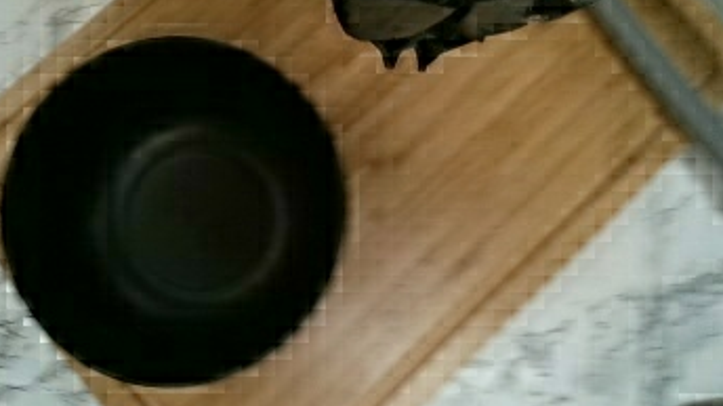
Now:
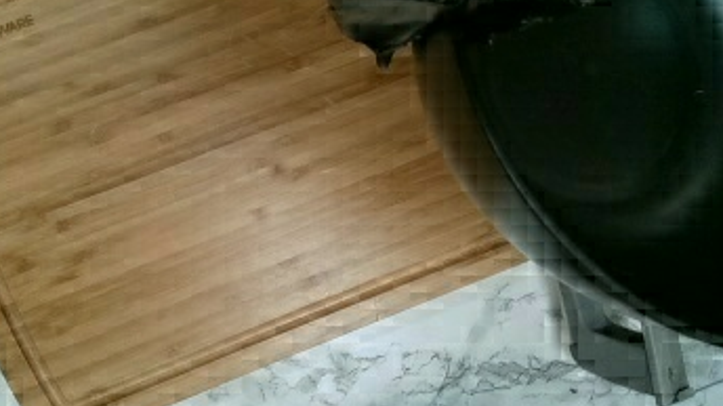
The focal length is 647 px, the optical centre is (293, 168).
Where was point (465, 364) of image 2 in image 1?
[658, 295]
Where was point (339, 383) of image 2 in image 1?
[537, 368]
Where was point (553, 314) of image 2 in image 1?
[721, 209]
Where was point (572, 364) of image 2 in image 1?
out of view
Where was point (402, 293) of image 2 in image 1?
[557, 246]
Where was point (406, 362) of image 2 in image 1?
[595, 317]
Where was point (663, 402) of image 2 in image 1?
out of view
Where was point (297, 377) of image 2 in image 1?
[490, 378]
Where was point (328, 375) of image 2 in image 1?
[522, 363]
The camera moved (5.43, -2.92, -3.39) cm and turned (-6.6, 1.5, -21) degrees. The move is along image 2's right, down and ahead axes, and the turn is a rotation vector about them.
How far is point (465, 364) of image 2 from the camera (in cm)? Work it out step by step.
Same point in image 1: (658, 295)
Lens distortion: small
With the camera's turn undone = (658, 295) rotated by (6.6, -1.5, 21) degrees = (574, 333)
Shift in x = 574 − 465 = 109 px
Pixels from centre = 574 − 293 = 281 px
Depth = (focal length × move right − pixels from centre × move ahead) / shift = (647 × 5.43 − 281 × (-3.39)) / 109 = (3513.21 − (-952.59)) / 109 = 4465.8 / 109 = 41.0 cm
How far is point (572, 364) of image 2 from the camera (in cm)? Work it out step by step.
Same point in image 1: out of view, so can't triangulate
Depth ≈ 41.7 cm
